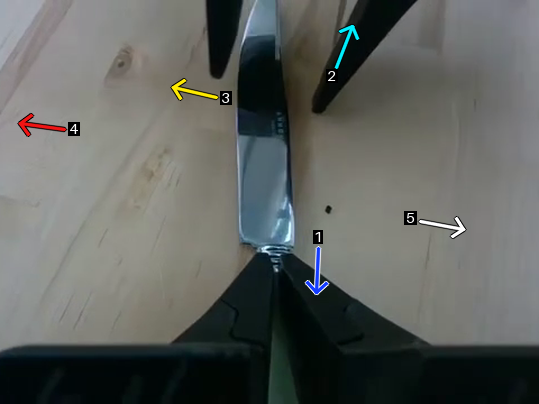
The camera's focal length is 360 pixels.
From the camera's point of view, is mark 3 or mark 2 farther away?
mark 3
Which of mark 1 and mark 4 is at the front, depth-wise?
mark 1
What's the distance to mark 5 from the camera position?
~13.0 centimeters
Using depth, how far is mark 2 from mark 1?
~9.0 centimeters
